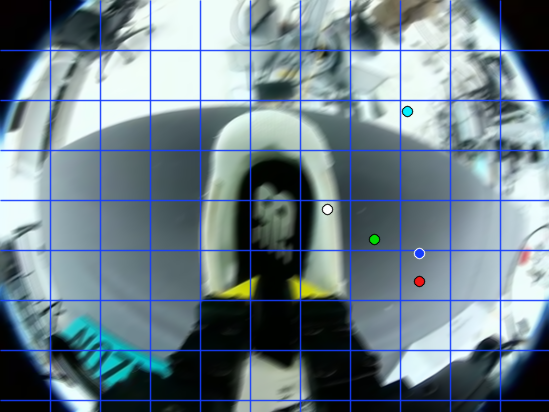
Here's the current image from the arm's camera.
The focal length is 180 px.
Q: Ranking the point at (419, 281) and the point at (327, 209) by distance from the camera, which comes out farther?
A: the point at (419, 281)
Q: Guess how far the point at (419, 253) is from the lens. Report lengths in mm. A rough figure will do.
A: 195 mm
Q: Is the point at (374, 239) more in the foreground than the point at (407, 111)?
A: yes
